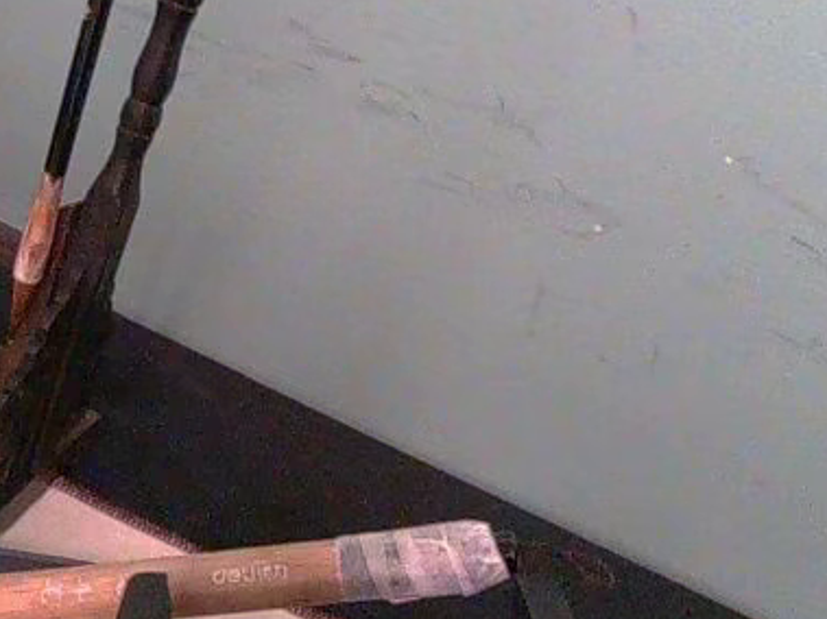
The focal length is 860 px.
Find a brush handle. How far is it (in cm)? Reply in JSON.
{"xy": [446, 559], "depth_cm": 16.1}
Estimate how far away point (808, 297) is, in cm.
40.1
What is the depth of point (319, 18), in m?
0.417
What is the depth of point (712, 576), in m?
0.463
